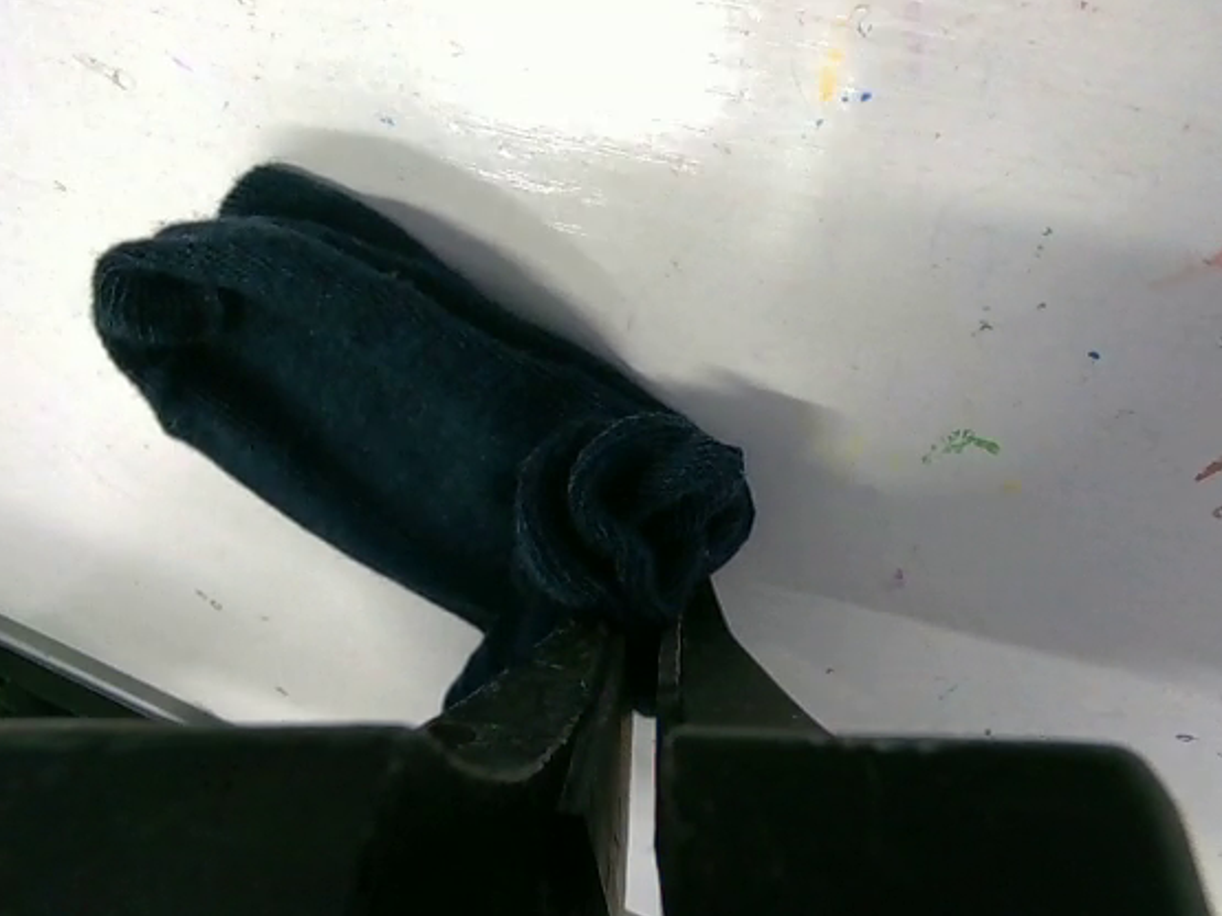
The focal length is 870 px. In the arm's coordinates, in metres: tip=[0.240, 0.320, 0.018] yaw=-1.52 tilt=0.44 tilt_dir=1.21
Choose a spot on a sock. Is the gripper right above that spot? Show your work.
Sock: pixel (476, 459)
Spot straight below the gripper: (675, 542)
Error right in the picture ≈ -0.031 m
Error up in the picture ≈ 0.018 m
Picture right, in the arm's axes = (cos(yaw), sin(yaw)) = (cos(-1.52), sin(-1.52)) = (0.051, -0.999)
Picture up, in the arm's axes = (-sin(yaw), cos(yaw)) = (0.999, 0.051)
Move = error right × picture right + error up × picture up = -0.031 × (0.051, -0.999) + 0.018 × (0.999, 0.051) = (0.016, 0.032) m
New position = tip + move = (0.240, 0.320) + (0.016, 0.032) = (0.256, 0.352) m
Length of the move = √(0.016² + 0.032²) = 0.036 m
Lined up (within 0.02 m)? 0.036 ≥ 0.02, so no
